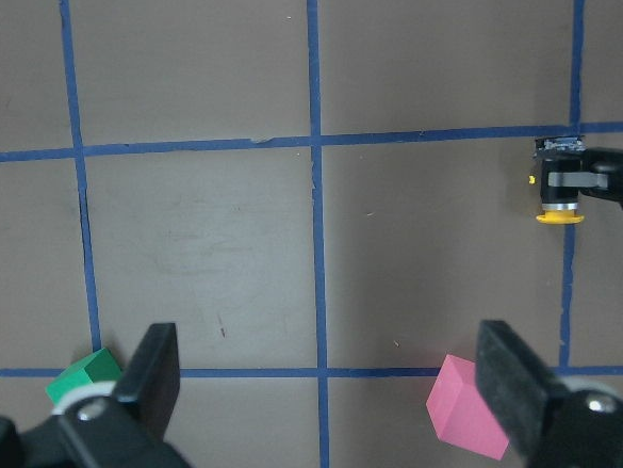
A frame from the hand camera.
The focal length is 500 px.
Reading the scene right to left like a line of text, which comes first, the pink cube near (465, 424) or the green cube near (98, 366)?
the pink cube
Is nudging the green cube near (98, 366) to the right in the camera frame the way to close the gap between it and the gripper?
yes
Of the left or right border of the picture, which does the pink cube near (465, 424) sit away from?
left
